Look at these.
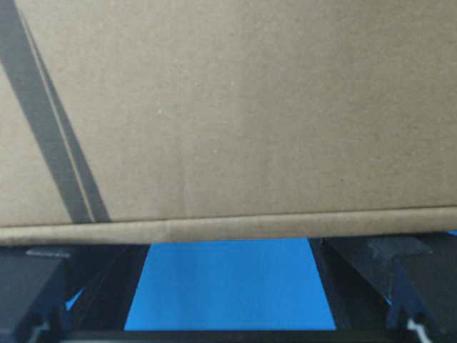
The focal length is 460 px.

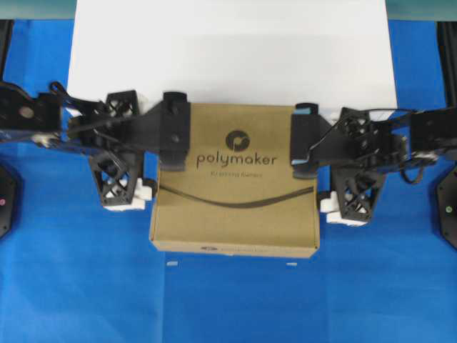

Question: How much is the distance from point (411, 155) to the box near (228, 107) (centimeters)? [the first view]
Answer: I get 3.7 cm.

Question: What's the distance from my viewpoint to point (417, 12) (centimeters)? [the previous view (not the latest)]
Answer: I'd say 7.8 cm.

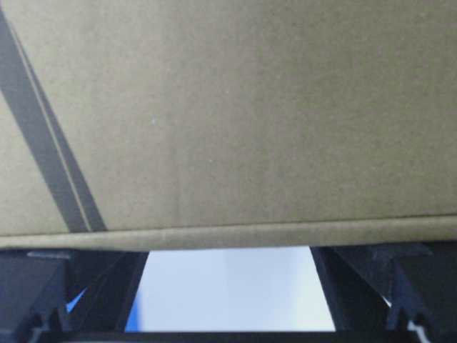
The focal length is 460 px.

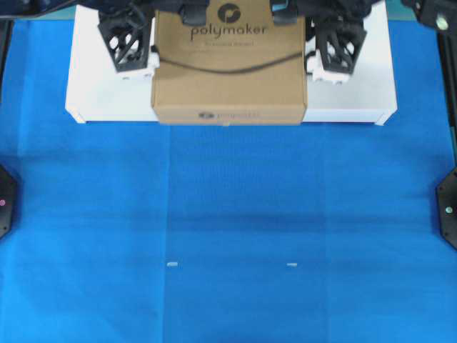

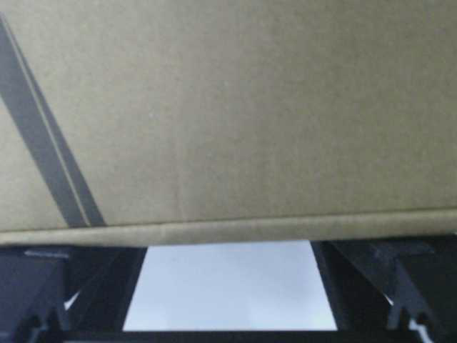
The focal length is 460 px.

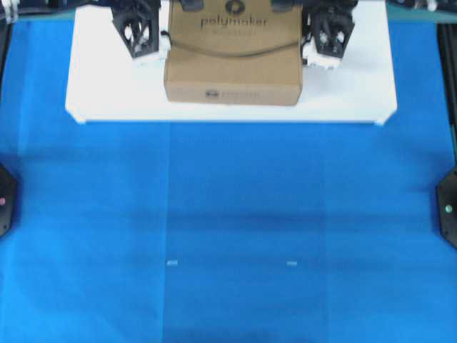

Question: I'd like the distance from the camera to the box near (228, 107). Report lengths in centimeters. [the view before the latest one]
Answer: Depth: 8.4 cm.

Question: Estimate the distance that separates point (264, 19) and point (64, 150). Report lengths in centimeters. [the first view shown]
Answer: Approximately 4.5 cm.

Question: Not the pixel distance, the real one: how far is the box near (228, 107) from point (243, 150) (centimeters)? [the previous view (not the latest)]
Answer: My estimate is 0.9 cm.

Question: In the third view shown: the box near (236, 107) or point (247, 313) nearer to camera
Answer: Pretty sure it's the box near (236, 107).

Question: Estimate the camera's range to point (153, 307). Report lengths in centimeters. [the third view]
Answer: 35.7 cm or so.

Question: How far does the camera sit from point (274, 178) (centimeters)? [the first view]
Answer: Its depth is about 9.3 cm.

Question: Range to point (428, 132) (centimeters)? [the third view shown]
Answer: About 8.7 cm.

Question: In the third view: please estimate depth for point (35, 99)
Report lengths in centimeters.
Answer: It's 8.6 cm away.

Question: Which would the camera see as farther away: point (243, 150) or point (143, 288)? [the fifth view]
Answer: Point (143, 288), I'd say.

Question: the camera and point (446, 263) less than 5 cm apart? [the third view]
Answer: No.

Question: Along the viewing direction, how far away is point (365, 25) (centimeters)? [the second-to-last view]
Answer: I'd say 7.7 cm.

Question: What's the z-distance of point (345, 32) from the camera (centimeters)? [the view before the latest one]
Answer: I'd say 7.8 cm.

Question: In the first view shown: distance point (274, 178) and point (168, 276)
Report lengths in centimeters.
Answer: That's roughly 23.3 cm.

